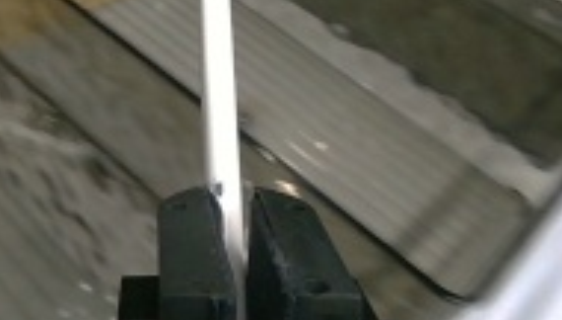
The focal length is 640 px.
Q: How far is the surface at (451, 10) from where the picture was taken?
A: around 322 millimeters
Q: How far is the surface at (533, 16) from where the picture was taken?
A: around 308 millimeters
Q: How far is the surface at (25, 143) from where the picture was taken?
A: around 227 millimeters
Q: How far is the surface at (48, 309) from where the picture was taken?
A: around 228 millimeters
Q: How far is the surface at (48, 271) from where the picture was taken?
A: around 238 millimeters
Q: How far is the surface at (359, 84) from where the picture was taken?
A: around 367 millimeters
